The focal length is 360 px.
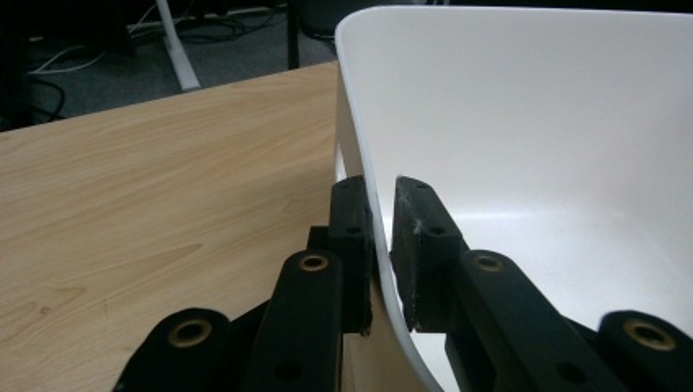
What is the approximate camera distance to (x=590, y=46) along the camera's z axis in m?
0.22

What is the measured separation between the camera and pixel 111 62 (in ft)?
5.09

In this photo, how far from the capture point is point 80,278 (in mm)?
224

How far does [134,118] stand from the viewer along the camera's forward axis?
0.34 meters

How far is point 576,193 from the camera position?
0.27 m

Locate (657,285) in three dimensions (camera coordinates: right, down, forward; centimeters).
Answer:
(20.4, 5.8, 23.1)

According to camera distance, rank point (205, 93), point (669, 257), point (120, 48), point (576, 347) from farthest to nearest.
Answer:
point (120, 48)
point (205, 93)
point (669, 257)
point (576, 347)

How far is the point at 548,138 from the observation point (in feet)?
0.81

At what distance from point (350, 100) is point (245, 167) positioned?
0.19 m

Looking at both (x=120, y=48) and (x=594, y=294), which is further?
(x=120, y=48)

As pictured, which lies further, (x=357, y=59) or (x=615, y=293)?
(x=615, y=293)

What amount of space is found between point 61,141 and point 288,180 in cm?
20.8

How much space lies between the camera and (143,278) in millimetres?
227

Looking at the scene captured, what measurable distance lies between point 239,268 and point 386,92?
0.486ft

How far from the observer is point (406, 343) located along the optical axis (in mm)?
67

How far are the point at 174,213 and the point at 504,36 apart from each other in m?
0.25

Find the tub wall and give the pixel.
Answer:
(368,164)

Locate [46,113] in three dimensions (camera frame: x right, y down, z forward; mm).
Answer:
(-1090, -304, 1279)
